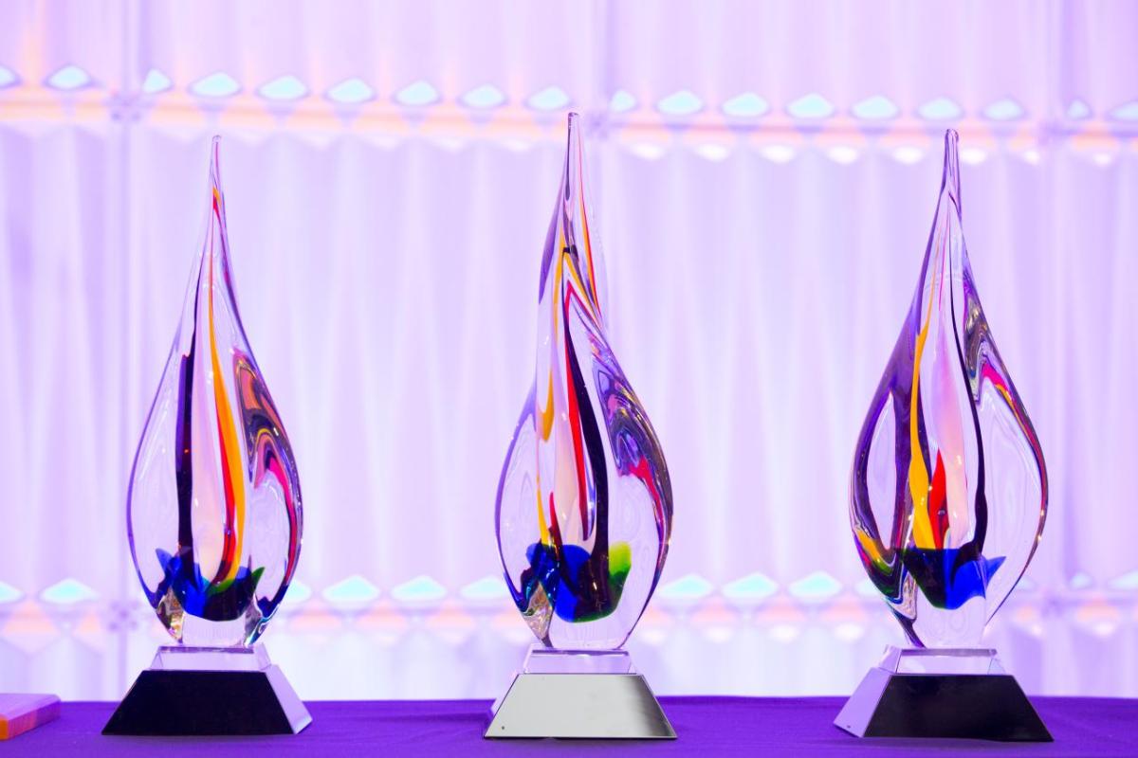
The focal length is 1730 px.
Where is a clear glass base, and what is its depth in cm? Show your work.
Position in the image: (940, 660)
Edges: (881, 659), (1002, 666)
Size in pixels = sqrt((1002 - 881)^2 + (666 - 659)^2) = 121 px
Physical size ≈ 7.3 cm
Distance = focal length * physical size / size in pixels = 1730 * 7.3 / 121 = 104.4 cm
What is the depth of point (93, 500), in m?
1.349
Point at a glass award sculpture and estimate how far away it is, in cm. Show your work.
Position in the image: (581, 505)
Edges: (573, 114), (581, 736)
Size in pixels = sqrt((581 - 573)^2 + (736 - 114)^2) = 622 px
Physical size ≈ 37.0 cm
Distance = focal length * physical size / size in pixels = 1730 * 37.0 / 622 = 102.9 cm
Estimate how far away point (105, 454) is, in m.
1.349
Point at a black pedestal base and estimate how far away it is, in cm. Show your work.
Position in the image: (941, 707)
Edges: (846, 705), (1037, 713)
Size in pixels = sqrt((1037 - 846)^2 + (713 - 705)^2) = 191 px
Physical size ≈ 11.3 cm
Distance = focal length * physical size / size in pixels = 1730 * 11.3 / 191 = 102.4 cm
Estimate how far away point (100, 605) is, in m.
1.343
